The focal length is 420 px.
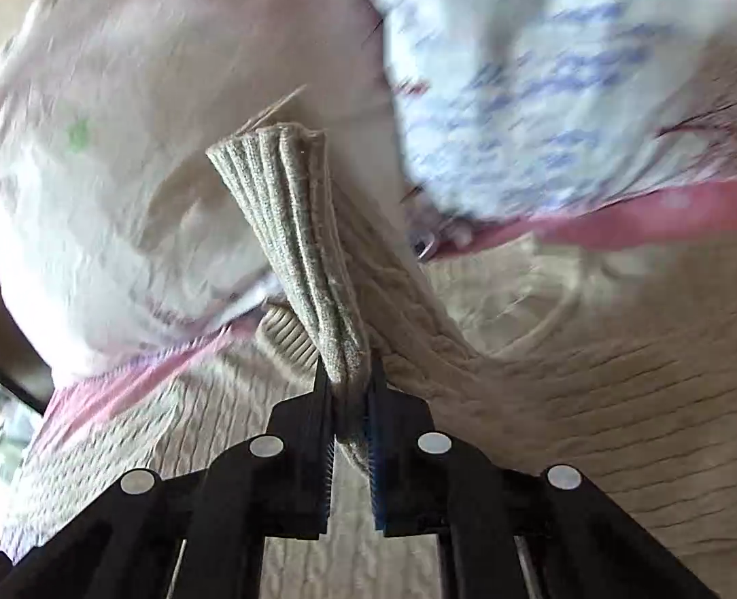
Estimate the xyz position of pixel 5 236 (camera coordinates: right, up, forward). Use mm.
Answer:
(-324, 47, 268)

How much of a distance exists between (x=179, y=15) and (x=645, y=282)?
29.2 cm

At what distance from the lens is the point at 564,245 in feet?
0.73

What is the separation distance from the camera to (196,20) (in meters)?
0.18

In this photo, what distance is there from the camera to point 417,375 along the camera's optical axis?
128 millimetres

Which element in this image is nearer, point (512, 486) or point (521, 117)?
point (512, 486)

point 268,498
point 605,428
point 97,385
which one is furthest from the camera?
point 97,385

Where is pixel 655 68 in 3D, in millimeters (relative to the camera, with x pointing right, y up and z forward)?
(138, 104, 141)

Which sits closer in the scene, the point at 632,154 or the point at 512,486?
the point at 512,486

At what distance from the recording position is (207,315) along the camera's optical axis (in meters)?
0.31

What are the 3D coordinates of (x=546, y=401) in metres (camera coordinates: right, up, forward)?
(0.081, -0.048, 0.175)

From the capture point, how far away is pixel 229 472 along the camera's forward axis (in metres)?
0.07

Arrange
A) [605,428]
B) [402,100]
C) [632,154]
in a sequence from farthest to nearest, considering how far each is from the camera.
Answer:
1. [402,100]
2. [632,154]
3. [605,428]

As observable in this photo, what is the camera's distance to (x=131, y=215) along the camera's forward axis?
23.3cm

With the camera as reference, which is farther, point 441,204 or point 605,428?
point 441,204

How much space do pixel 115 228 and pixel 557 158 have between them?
27.0 centimetres

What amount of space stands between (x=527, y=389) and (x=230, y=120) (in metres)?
0.21

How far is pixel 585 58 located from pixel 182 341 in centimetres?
35.9

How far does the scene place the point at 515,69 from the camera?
17.0 centimetres

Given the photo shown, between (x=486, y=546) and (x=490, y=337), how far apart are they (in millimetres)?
177

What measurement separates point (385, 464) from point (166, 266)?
0.793 feet

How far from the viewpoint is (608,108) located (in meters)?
0.16

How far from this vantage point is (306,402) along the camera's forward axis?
0.304 feet
